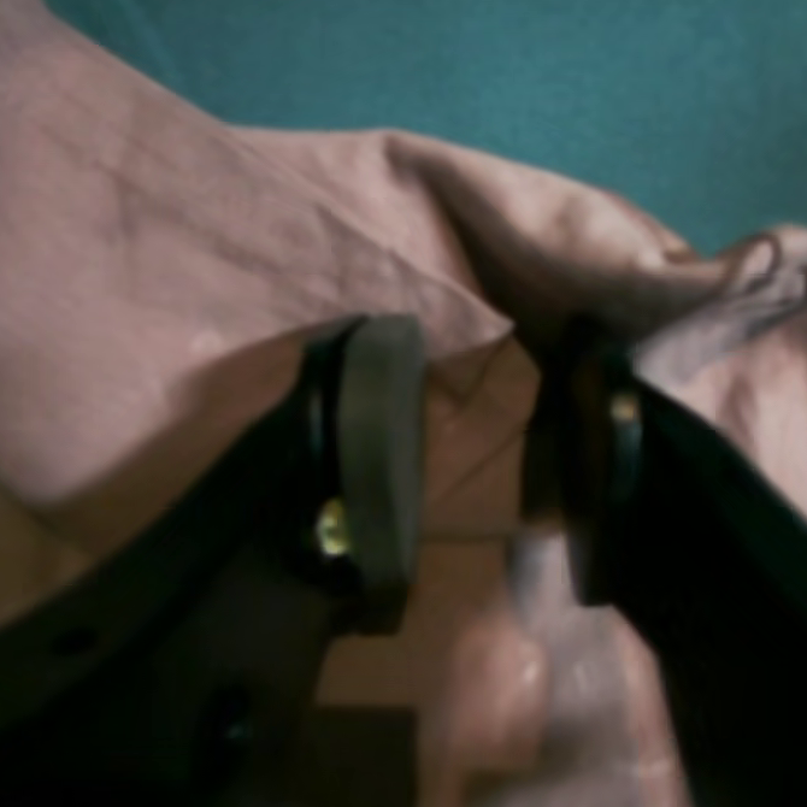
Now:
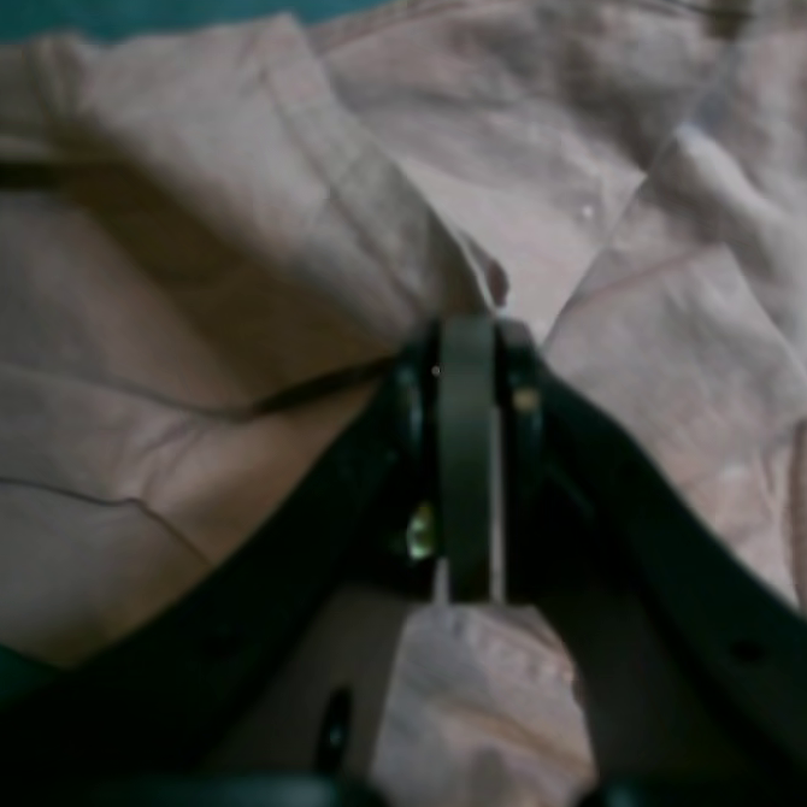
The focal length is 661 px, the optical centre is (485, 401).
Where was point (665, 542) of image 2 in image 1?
on the gripper
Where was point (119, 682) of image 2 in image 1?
on the gripper
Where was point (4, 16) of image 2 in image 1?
out of view
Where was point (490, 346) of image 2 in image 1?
on the gripper
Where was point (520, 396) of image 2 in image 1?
on the gripper
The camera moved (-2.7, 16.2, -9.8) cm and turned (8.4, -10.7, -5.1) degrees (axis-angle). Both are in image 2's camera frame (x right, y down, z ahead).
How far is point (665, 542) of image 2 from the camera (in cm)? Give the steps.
In image 1: it moves with the camera, so can't triangulate
Depth by eye ≈ 7.0 cm
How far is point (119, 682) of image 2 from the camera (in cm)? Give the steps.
In image 1: it moves with the camera, so can't triangulate
Depth by eye ≈ 5.3 cm
